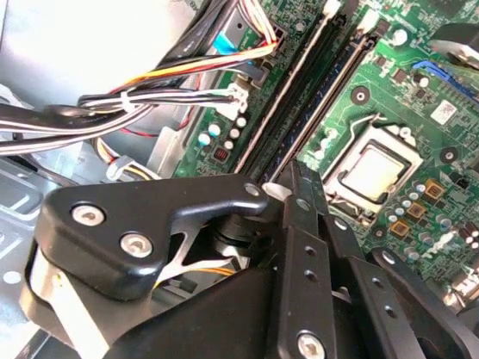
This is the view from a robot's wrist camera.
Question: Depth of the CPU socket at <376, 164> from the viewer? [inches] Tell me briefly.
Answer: The estimated depth of the CPU socket at <376, 164> from the camera is 9.1 inches.

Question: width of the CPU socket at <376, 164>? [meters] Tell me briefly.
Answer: In reality, the CPU socket at <376, 164> is 0.066 meters wide.

